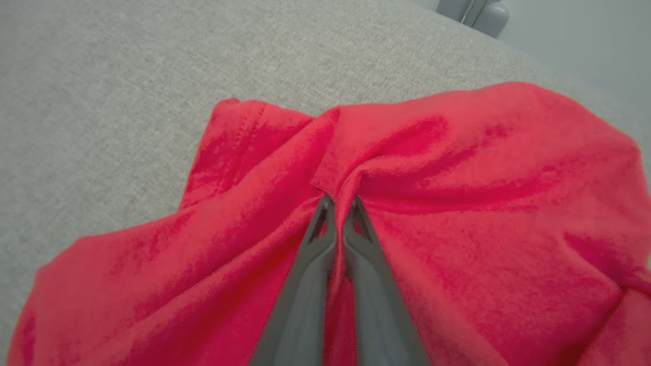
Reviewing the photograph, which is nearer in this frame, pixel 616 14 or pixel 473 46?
pixel 473 46

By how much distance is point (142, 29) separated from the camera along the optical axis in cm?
16.7

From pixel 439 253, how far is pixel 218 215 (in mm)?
85

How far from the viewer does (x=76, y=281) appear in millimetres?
95

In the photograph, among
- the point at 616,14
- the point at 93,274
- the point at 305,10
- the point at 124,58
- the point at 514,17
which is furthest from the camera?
the point at 514,17

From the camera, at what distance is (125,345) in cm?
8.7

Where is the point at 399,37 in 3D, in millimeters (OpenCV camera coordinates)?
(49, -95, 176)

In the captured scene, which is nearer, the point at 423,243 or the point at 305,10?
the point at 423,243

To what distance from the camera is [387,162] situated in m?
0.104

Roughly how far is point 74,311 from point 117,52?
144 millimetres

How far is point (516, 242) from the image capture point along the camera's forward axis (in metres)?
0.103

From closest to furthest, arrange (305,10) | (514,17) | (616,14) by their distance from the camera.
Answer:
1. (305,10)
2. (616,14)
3. (514,17)

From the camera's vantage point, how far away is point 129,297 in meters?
0.094

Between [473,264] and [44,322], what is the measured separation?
0.155m

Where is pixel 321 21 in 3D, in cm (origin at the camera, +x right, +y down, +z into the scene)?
(-0.3, -10.6, 17.6)

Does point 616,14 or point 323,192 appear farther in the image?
point 616,14

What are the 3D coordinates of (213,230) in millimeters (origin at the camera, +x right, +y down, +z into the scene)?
(-41, 17, 101)

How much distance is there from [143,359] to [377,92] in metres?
0.154

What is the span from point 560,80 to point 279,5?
7.80 inches

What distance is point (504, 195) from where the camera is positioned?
0.112 metres

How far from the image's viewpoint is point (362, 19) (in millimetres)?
182

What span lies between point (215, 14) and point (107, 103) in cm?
8.7

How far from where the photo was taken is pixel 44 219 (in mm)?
121
